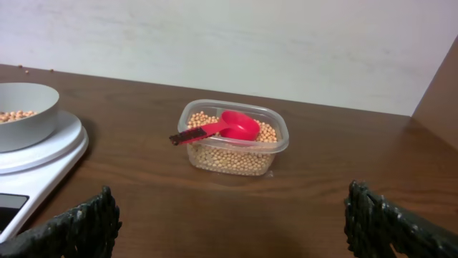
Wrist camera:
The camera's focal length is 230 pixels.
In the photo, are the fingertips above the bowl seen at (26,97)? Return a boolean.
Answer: False.
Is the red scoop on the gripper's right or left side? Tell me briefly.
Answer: Should be right.
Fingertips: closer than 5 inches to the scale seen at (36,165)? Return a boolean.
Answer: False
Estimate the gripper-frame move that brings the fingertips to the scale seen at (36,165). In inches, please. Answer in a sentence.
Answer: Move 9 inches to the left, 3 inches down and 6 inches forward.
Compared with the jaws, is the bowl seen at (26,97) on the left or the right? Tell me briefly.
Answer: Left, as far as I can tell.
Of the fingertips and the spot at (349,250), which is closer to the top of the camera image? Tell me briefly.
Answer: The fingertips are nearer the top of the camera image than the spot at (349,250).
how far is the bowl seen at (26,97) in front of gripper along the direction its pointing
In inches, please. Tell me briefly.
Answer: 10 inches in the pointing direction.
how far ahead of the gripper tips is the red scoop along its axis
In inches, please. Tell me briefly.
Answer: 10 inches along the approach axis.
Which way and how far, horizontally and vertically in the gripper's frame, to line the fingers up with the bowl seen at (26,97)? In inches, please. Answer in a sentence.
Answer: To line the gripper up with the bowl seen at (26,97) in its own frame, it should move 11 inches to the left and 1 inch down.
